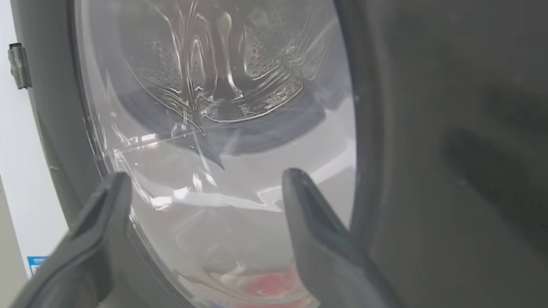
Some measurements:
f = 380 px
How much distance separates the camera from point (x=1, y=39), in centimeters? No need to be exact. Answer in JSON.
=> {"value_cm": 37}
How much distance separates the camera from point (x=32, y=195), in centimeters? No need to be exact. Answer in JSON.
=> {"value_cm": 47}
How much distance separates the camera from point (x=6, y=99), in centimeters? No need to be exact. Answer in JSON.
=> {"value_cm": 40}
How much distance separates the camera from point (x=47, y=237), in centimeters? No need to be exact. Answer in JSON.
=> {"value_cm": 51}
